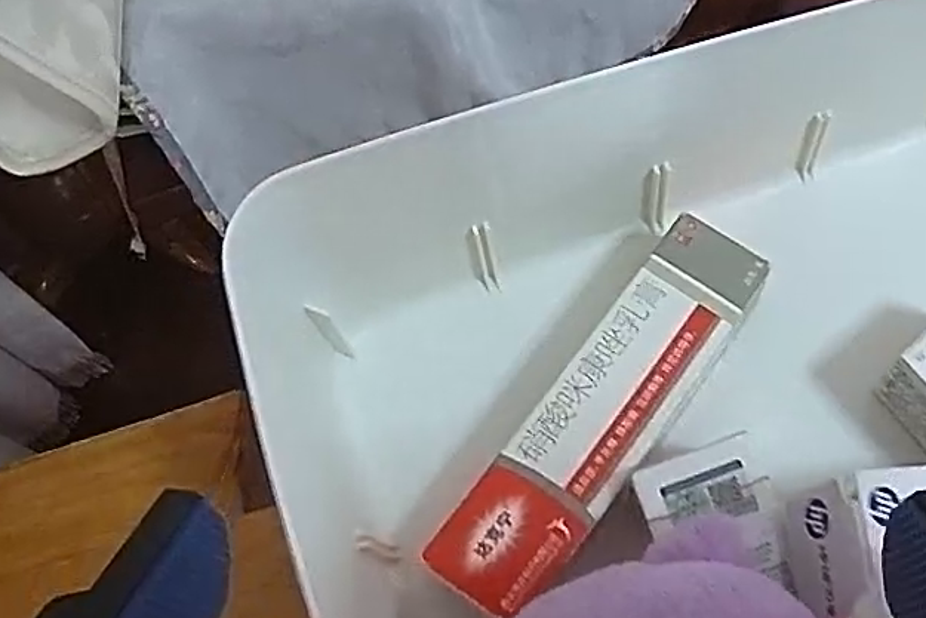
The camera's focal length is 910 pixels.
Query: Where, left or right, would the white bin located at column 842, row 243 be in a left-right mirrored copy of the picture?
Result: left
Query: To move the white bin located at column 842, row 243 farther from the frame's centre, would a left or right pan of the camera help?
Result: left
